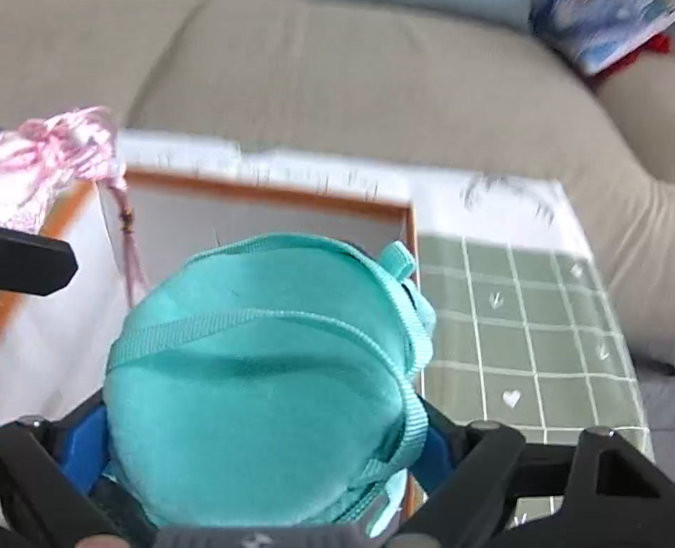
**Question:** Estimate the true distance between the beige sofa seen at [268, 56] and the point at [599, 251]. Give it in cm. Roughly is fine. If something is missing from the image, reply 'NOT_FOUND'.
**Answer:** The segment joining the beige sofa seen at [268, 56] and the point at [599, 251] has a length of 51 cm.

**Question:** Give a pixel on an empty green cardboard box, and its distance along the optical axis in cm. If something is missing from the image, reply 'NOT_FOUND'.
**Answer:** NOT_FOUND

